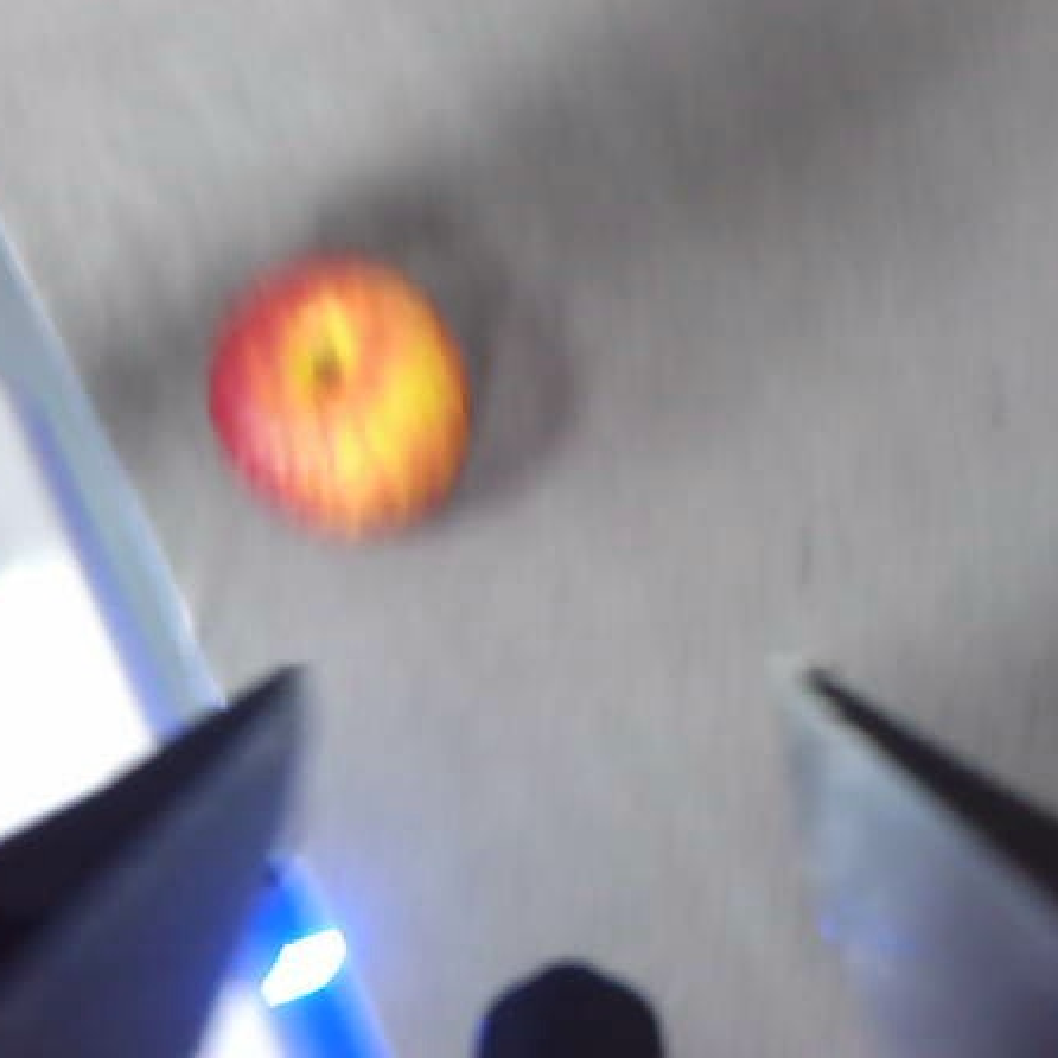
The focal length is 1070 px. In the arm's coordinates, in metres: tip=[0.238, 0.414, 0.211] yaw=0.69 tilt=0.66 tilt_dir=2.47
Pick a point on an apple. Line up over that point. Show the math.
Apple: at (340, 394)
Spot straight below the gripper: (648, 744)
Gap right in the image ~ -0.083 m
Gap up in the image ~ 0.093 m
Image right, in the arm's axes = (cos(yaw), sin(yaw)) = (cos(0.69), sin(0.69)) = (0.771, 0.637)
Image up, in the arm's axes = (-sin(yaw), cos(yaw)) = (-0.637, 0.771)
Move = gap right * image right + gap up * image up = -0.083 * (0.771, 0.637) + 0.093 * (-0.637, 0.771) = (-0.123, 0.019) m
Target = tip + move = (0.238, 0.414) + (-0.123, 0.019) = (0.115, 0.433) m
Distance to move = sqrt((-0.123)**2 + 0.019**2) = 0.124 m
Lined up already (within 0.02 m)? 0.124 >= 0.02, so no
